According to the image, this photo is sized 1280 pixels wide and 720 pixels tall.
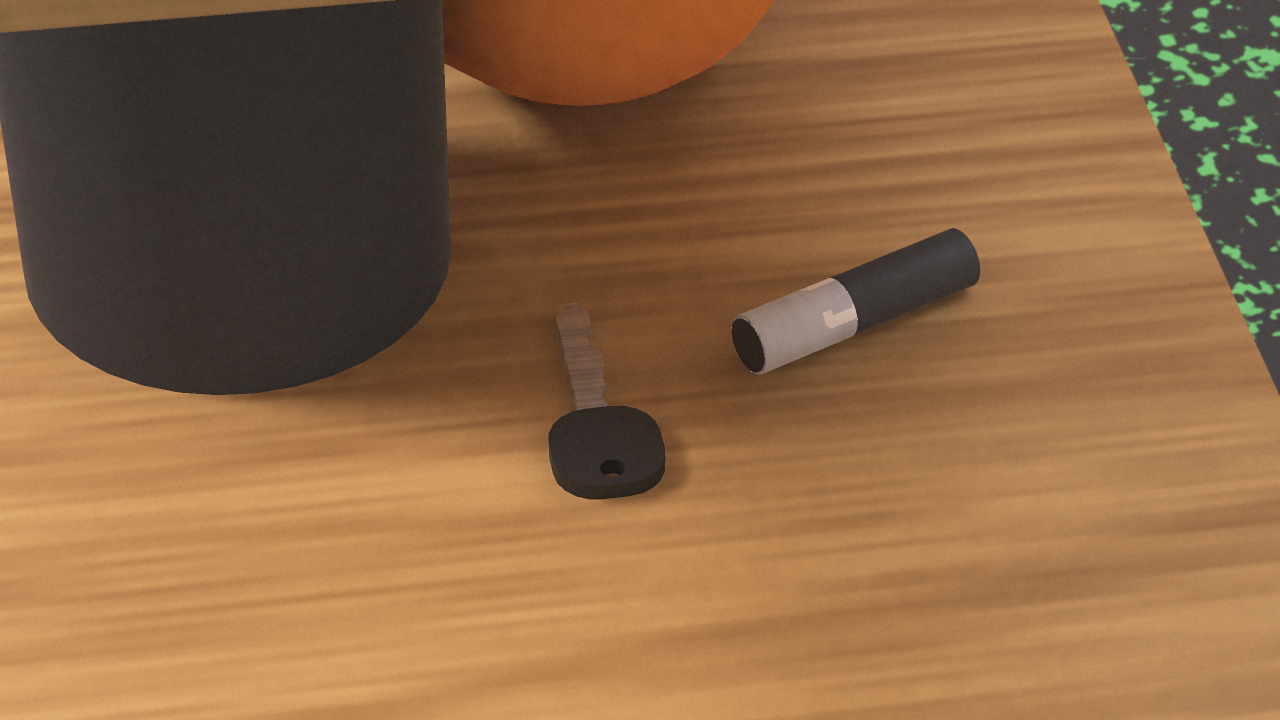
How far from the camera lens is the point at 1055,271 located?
0.548 metres

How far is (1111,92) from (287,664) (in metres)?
0.201

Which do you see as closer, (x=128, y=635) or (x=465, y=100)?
(x=128, y=635)

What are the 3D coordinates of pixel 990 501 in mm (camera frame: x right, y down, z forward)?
(56, 22, 505)

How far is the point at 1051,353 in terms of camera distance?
1.744ft

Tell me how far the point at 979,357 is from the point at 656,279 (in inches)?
2.25

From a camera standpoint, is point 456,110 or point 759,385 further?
point 456,110

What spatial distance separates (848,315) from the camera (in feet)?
1.728

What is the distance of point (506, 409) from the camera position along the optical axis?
52.0 cm

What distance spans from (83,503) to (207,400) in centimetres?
3.0

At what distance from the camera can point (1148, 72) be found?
34.46 inches

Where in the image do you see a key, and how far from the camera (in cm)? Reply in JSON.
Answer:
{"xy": [599, 426], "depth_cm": 51.3}

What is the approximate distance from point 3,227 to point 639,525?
0.432 ft

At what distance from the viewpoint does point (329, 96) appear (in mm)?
489

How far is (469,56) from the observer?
0.553 meters

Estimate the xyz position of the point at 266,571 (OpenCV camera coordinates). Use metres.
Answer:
(-0.058, 0.033, 0.492)

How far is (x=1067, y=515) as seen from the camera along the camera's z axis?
0.503 metres

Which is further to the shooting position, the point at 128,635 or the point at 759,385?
the point at 759,385
